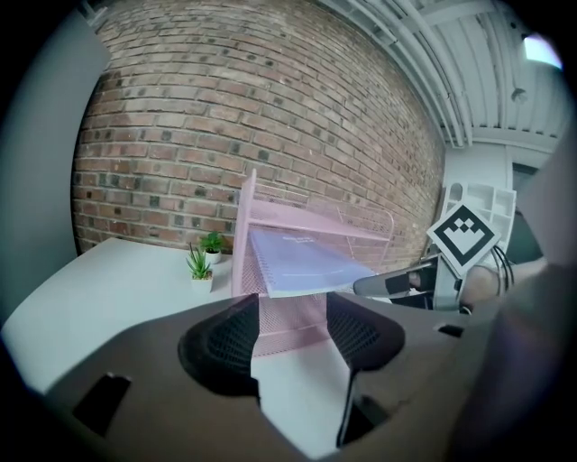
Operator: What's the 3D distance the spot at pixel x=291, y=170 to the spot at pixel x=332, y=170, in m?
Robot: 0.205
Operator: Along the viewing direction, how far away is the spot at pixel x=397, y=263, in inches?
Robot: 46.1
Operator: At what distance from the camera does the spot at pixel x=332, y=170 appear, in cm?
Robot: 58.8
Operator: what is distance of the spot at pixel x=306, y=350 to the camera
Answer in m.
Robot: 0.211
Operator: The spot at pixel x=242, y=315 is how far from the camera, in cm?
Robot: 7.2
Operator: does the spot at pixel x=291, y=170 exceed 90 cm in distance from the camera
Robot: No
